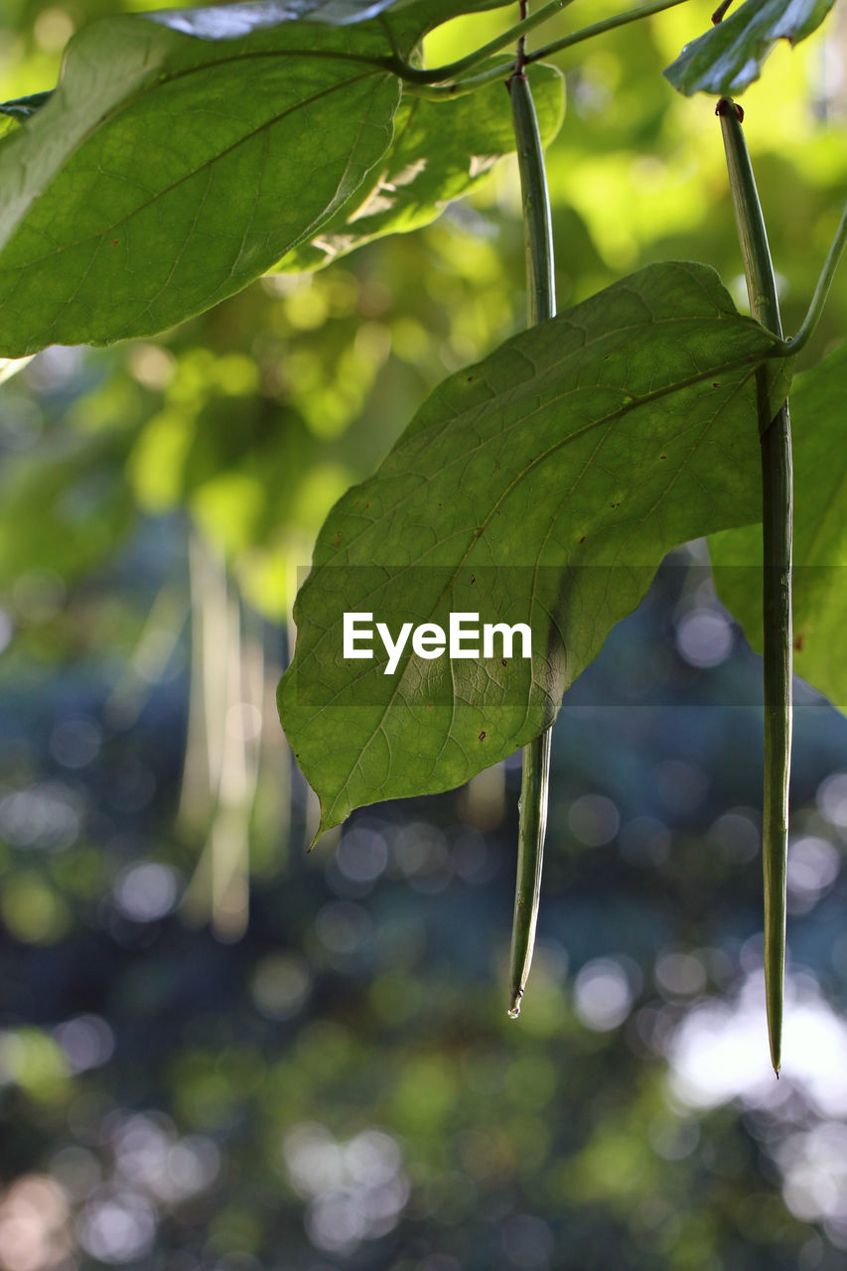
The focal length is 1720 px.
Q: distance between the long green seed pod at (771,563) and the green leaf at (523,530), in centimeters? 7.8 centimeters.
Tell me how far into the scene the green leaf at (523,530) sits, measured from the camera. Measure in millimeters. 537 millimeters.
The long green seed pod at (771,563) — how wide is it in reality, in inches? 0.3 inches.
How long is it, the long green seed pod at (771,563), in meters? 0.282 meters.
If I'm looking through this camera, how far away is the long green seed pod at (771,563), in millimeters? 505 millimeters.
